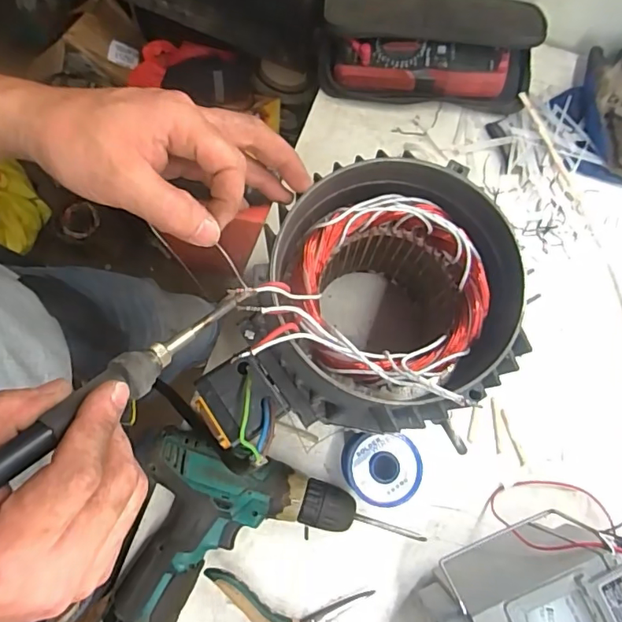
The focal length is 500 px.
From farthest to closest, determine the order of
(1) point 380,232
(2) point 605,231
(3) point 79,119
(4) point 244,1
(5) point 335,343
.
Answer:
(4) point 244,1 → (2) point 605,231 → (1) point 380,232 → (5) point 335,343 → (3) point 79,119

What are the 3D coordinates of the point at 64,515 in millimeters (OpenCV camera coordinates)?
(-94, 78, 192)

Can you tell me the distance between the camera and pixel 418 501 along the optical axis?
1.603ft

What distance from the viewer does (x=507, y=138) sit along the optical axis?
0.553 metres

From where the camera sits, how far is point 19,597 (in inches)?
7.22

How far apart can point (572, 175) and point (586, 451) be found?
295 millimetres

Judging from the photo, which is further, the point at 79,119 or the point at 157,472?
the point at 157,472

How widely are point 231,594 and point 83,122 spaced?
39.0 centimetres

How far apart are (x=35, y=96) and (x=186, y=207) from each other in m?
0.094

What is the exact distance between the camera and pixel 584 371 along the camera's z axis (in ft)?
1.688

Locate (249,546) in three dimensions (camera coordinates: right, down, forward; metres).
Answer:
(-0.057, 0.222, 0.473)

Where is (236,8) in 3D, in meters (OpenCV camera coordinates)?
(-0.108, -0.439, 0.728)

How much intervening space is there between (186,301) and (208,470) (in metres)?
0.415

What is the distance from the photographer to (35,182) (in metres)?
1.385

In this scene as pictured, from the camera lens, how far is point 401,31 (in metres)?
0.523

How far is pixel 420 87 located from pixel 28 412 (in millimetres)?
499

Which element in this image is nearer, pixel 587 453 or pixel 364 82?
pixel 587 453

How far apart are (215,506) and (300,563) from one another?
0.338 ft

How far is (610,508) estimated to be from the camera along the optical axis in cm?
47.1

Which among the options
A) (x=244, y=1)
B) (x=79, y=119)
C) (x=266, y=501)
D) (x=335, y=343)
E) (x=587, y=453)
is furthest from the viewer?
(x=244, y=1)

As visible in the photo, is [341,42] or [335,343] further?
[341,42]

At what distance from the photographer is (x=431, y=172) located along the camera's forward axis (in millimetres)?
339

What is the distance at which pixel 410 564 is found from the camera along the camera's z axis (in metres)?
0.473
